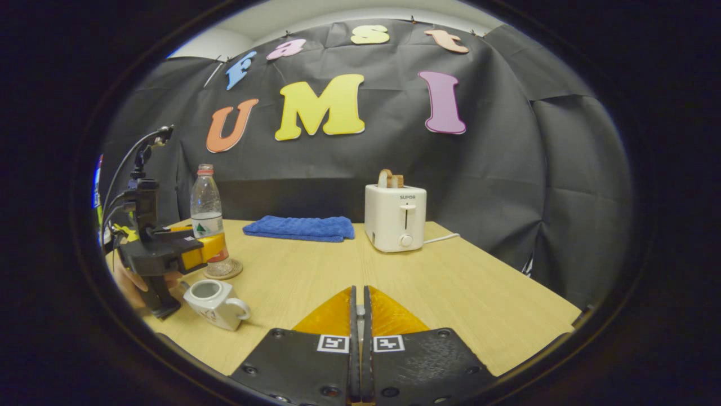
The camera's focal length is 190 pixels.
1. i need the depth for the small white teapot at (213,304)
Report lengths in cm. Return JSON.
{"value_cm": 13.2}
2. nearer the camera? the wooden table at (450,282) or the white toaster at (395,217)
Return JSON.
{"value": "wooden table"}
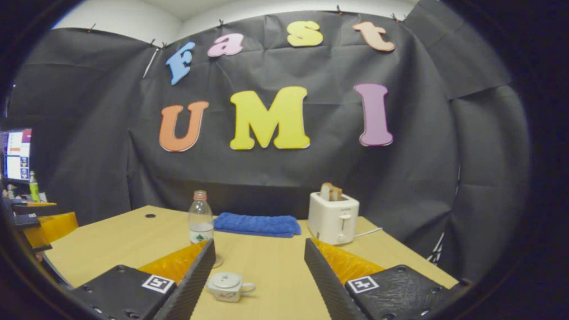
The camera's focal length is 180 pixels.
3. i need the depth for the white toaster at (332,216)
Report lengths in cm. Return JSON.
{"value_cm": 52.6}
4. nearer the camera? the small white teapot at (227,285) or the spot at (330,65)
Return JSON.
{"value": "small white teapot at (227,285)"}
